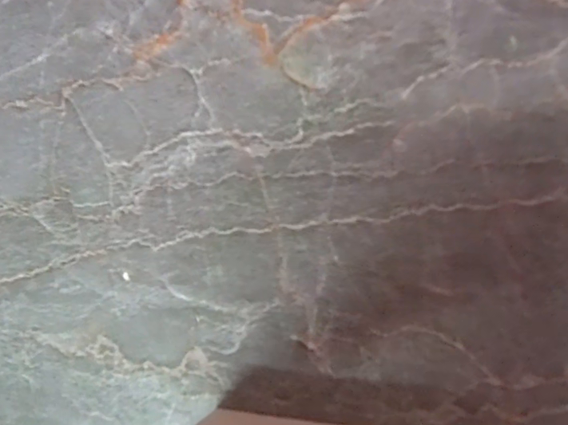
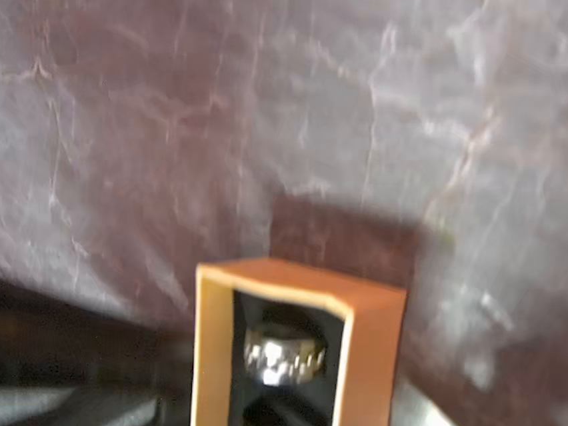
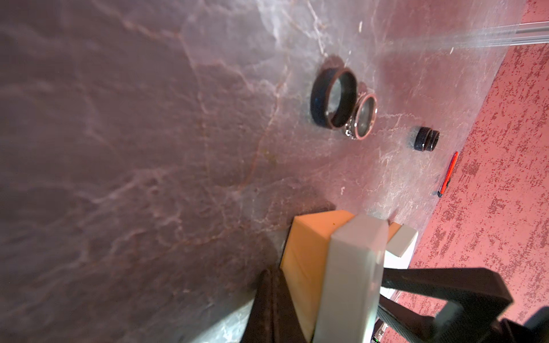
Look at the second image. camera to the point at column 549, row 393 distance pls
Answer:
89 mm
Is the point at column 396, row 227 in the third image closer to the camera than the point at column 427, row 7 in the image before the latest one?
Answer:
no
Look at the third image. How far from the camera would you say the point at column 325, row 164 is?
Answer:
100 mm
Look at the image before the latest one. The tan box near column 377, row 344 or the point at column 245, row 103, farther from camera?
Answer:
the point at column 245, row 103
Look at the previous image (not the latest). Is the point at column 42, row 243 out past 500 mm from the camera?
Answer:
no
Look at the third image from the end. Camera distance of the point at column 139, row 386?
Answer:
129 mm
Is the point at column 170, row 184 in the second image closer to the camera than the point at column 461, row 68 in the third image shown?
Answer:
yes
